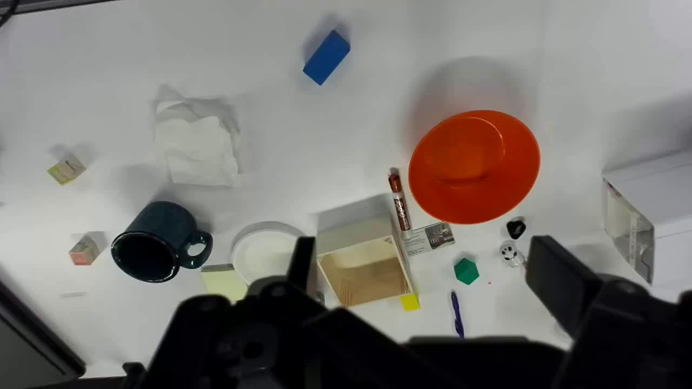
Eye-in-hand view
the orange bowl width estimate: 17.5 centimetres
